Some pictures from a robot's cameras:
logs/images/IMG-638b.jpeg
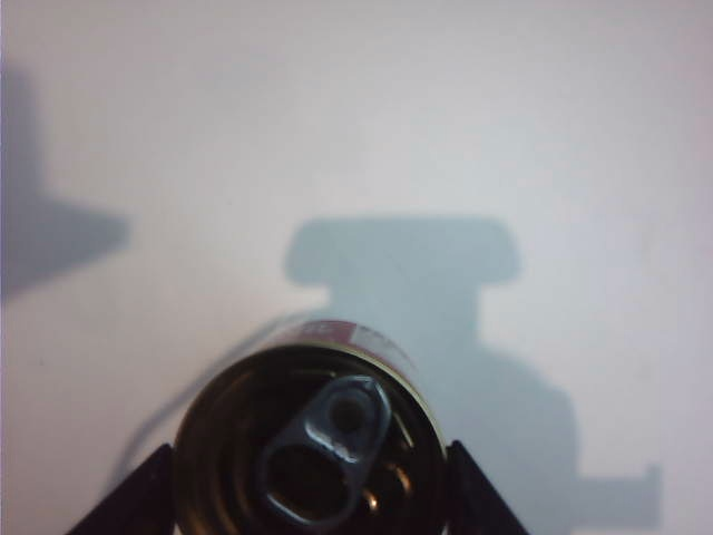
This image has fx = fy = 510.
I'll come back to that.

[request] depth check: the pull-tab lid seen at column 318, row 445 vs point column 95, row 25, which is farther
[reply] Point column 95, row 25
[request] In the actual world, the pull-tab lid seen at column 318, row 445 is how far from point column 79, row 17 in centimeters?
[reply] Approximately 21.1 cm
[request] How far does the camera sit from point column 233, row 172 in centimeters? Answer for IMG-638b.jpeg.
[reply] Approximately 19.6 cm
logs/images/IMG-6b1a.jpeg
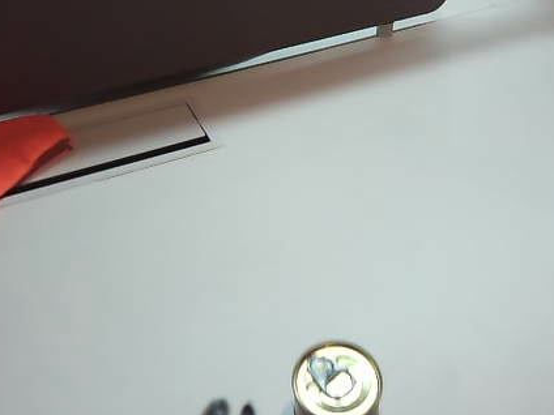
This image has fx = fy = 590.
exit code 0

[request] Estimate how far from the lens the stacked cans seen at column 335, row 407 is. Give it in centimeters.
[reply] Approximately 34.0 cm
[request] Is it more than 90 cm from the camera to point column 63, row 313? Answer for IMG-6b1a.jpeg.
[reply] No
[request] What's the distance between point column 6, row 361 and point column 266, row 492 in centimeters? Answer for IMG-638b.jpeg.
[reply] Approximately 14.9 cm
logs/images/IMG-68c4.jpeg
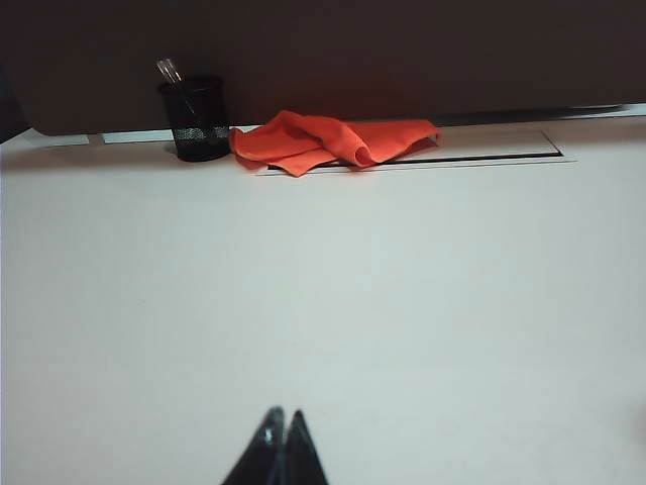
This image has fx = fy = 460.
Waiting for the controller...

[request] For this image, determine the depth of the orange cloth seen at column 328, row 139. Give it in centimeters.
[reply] Approximately 61.7 cm
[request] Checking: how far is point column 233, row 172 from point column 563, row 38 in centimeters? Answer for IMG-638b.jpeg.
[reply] Approximately 13.8 cm
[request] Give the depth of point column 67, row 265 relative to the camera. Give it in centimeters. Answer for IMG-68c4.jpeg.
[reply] Approximately 44.5 cm
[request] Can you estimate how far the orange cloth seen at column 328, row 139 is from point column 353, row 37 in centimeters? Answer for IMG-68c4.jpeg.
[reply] Approximately 14.2 cm
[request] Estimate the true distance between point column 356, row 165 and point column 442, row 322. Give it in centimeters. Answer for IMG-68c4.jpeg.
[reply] Approximately 31.0 cm
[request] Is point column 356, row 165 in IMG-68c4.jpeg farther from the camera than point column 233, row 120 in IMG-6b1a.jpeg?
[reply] No
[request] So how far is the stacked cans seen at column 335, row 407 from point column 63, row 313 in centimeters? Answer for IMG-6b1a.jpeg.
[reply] Approximately 26.2 cm
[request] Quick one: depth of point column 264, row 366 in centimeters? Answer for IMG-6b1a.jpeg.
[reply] Approximately 45.0 cm
